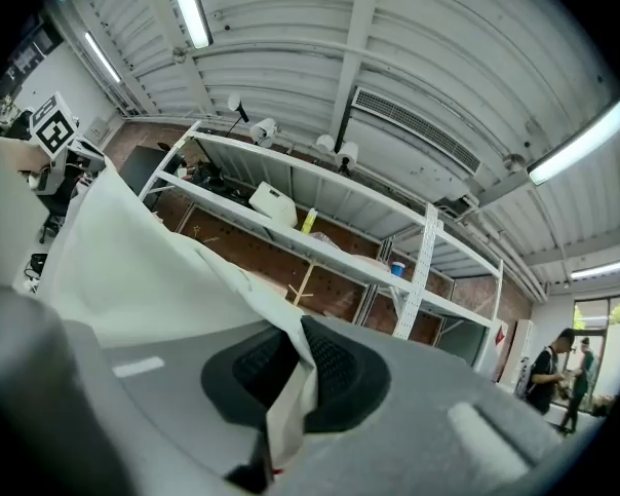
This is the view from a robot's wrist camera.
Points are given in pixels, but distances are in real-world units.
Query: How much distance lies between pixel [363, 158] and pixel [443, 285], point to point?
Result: 5.3 feet
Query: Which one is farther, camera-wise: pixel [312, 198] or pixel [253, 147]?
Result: pixel [312, 198]
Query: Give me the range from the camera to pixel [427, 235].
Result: 2.7 feet
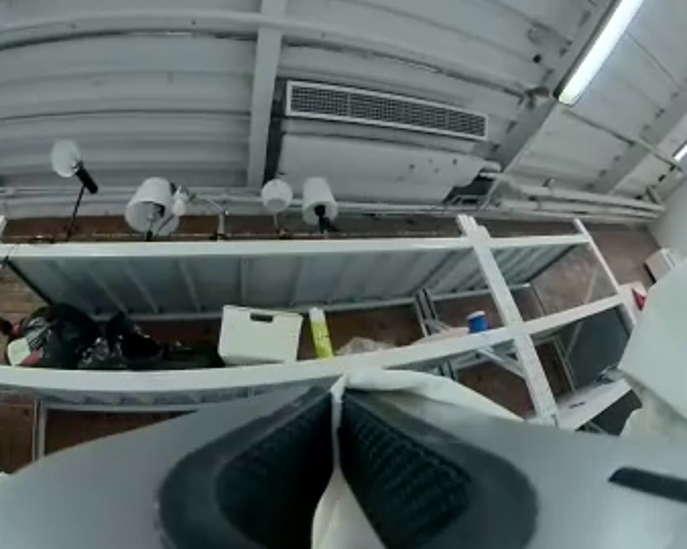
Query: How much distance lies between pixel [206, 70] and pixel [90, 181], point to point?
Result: 2.6 feet
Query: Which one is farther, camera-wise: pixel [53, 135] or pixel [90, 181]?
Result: pixel [53, 135]
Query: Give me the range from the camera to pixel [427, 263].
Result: 4.6 feet
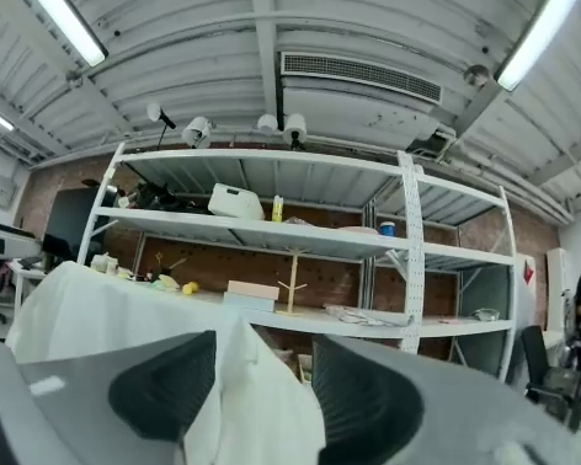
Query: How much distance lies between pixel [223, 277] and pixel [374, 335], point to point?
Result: 3.7 feet
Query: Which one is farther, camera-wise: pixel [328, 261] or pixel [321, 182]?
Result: pixel [328, 261]
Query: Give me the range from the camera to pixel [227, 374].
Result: 0.4 feet
